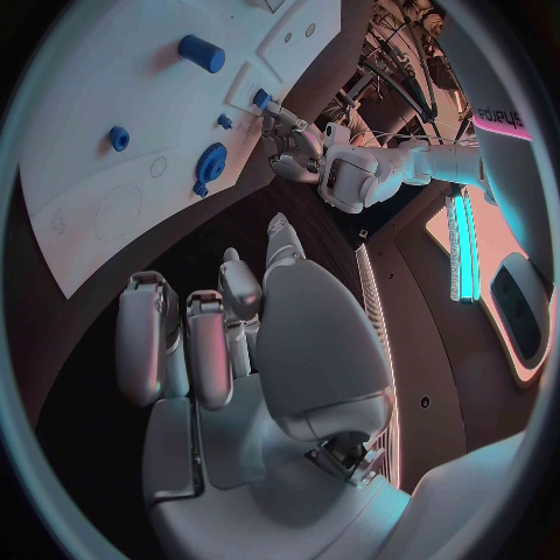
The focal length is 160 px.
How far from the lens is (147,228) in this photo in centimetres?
18.0

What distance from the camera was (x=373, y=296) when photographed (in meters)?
1.936

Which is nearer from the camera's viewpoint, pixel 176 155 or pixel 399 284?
pixel 176 155

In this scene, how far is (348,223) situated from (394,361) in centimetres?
195.9

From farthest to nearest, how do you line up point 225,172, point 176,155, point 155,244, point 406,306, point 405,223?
point 405,223
point 406,306
point 225,172
point 155,244
point 176,155

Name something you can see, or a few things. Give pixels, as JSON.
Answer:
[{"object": "board", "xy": [83, 198]}]

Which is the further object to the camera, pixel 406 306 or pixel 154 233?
pixel 406 306

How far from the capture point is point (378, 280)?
2045 mm

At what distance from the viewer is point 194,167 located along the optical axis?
0.639 ft

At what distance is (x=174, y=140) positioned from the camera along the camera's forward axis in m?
0.128

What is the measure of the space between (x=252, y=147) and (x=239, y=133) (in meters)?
0.090

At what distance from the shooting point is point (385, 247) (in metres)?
2.220

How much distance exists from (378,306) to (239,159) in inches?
84.10

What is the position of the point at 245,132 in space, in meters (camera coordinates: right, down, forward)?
(-0.057, -0.222, 0.244)

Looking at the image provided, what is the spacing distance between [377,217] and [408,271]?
1.117 metres

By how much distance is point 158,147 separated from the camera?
0.375 ft

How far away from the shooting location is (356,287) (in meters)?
2.089

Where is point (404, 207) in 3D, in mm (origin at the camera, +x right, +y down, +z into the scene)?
(2429, -1094, 2263)
